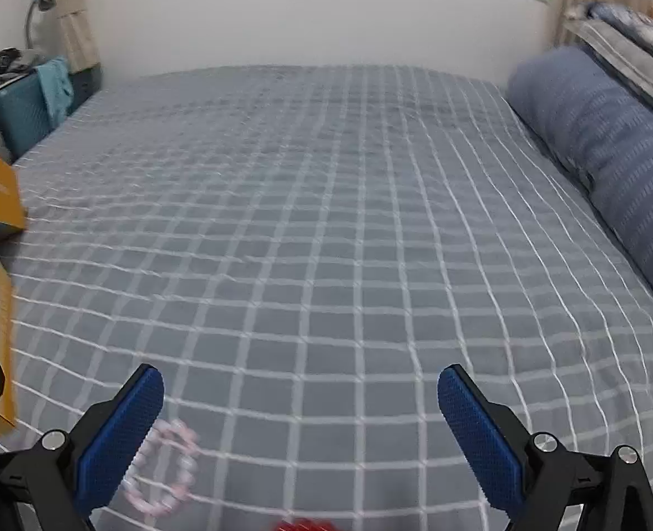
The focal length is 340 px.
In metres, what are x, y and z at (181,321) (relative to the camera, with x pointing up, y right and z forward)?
(-0.053, -0.139, 0.304)

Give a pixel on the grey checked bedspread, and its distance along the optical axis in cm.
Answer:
(323, 223), 44.0 cm

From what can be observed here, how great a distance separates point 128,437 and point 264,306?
249 mm

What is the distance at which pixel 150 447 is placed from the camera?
21.3 cm

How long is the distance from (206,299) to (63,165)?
665mm

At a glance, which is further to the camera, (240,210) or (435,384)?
(240,210)

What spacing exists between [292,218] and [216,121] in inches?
19.02

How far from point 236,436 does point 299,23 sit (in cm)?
114.1

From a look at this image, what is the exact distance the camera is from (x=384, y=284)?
0.354m

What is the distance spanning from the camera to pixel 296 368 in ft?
0.897

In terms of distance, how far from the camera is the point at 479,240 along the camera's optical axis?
42.1cm

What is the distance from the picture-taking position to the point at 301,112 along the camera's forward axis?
2.552 ft

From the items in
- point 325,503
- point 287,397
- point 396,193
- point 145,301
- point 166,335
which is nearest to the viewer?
point 325,503

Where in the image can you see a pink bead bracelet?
(164, 468)

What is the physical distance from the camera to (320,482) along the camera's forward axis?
0.674ft

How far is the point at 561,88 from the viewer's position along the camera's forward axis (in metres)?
0.567

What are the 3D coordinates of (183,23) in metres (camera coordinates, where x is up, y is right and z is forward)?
(0.856, -0.484, 0.899)

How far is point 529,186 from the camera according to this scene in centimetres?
56.0

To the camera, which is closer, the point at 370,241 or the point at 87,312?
the point at 87,312
